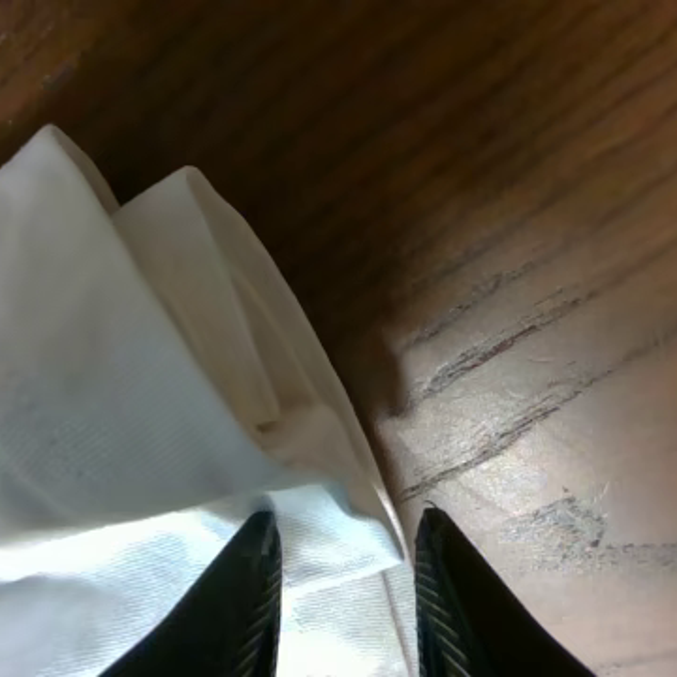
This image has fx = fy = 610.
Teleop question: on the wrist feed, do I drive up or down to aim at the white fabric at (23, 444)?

Camera frame says up.

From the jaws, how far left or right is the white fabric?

4.3 cm to the left.

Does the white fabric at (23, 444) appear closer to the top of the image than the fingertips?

Yes.

